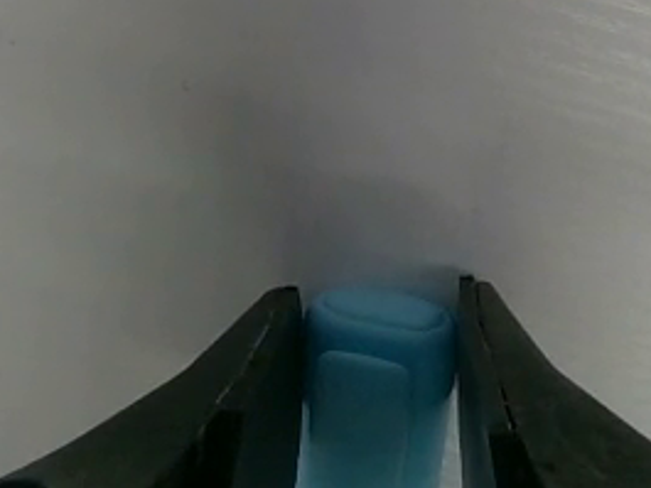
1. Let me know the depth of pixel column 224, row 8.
The camera sees pixel column 224, row 8 at a depth of 0.140 meters.
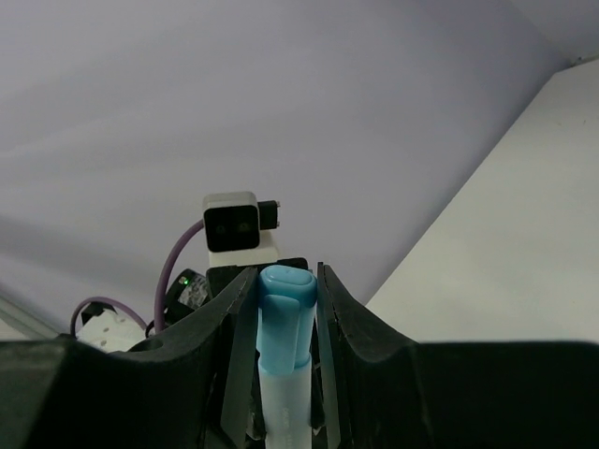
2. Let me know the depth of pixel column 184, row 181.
The camera sees pixel column 184, row 181 at a depth of 0.674 meters.
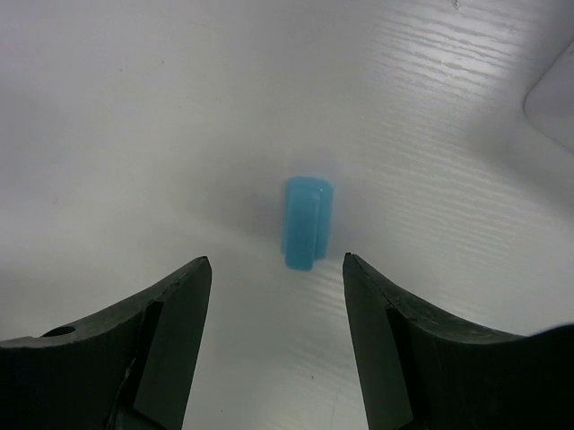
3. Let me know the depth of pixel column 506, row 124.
The camera sees pixel column 506, row 124 at a depth of 0.157 meters.
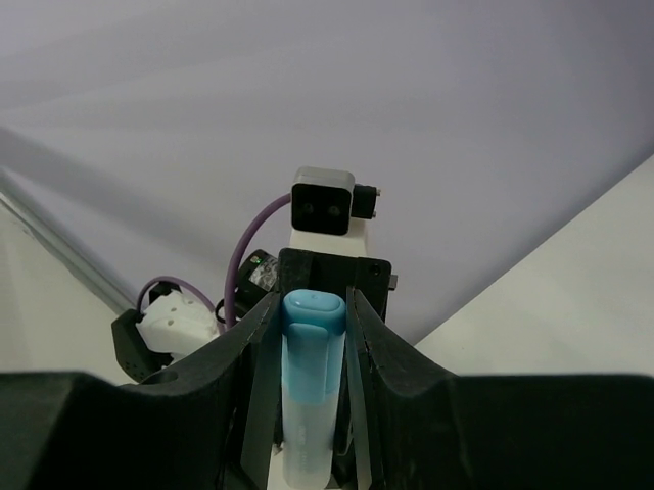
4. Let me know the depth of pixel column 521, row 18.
The camera sees pixel column 521, row 18 at a depth of 0.597 meters.
